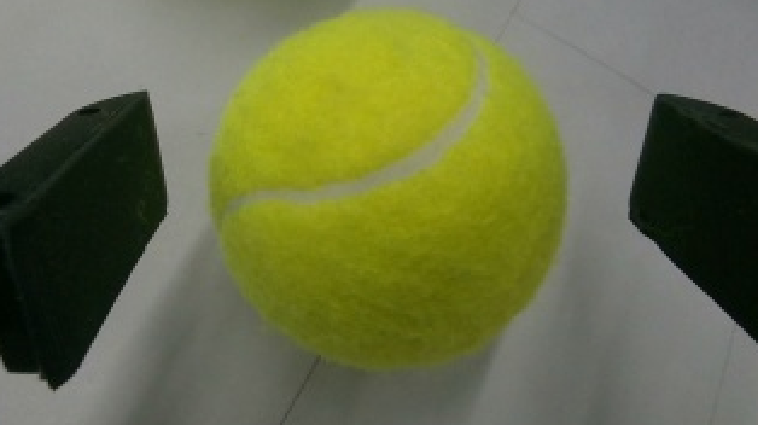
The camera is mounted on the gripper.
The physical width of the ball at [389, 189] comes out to 6 cm.
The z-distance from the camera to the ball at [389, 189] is 7 cm.
